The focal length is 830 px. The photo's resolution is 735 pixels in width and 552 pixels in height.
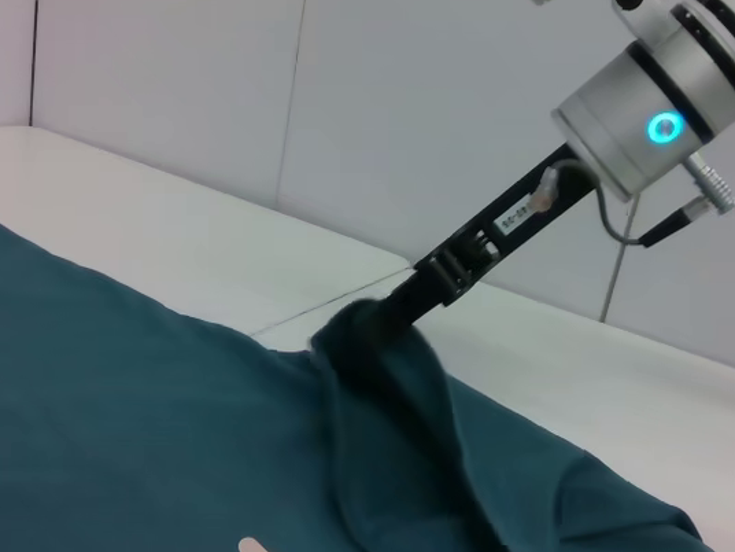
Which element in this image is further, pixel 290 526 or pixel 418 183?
pixel 418 183

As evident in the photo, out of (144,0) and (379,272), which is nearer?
(379,272)

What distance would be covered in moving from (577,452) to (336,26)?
1.804ft

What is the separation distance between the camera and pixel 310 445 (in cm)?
48.5

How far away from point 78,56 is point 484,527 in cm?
85.7

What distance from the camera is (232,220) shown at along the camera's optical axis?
2.930 ft

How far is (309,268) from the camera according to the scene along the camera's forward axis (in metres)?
0.790

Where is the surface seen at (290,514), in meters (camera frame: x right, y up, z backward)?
(-0.039, -0.119, -0.421)

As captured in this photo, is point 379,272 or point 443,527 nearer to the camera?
point 443,527

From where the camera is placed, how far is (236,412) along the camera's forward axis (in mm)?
505

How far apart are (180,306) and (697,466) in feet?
1.266

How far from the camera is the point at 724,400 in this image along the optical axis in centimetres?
67.8

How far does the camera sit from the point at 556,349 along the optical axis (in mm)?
711

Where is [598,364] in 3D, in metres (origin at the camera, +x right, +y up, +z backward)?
(0.191, -0.073, -0.698)

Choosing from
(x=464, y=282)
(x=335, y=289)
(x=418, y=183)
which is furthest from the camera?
(x=418, y=183)

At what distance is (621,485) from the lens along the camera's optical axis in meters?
0.487

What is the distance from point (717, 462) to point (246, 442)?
32.0cm

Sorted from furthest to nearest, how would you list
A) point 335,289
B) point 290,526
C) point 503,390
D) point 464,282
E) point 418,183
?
point 418,183, point 335,289, point 503,390, point 464,282, point 290,526

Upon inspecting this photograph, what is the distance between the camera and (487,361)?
65.8 cm

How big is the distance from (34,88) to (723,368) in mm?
893

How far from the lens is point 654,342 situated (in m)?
0.777

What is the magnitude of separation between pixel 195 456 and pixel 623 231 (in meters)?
0.481

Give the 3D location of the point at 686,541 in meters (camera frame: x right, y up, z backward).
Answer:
(0.164, -0.137, -0.439)
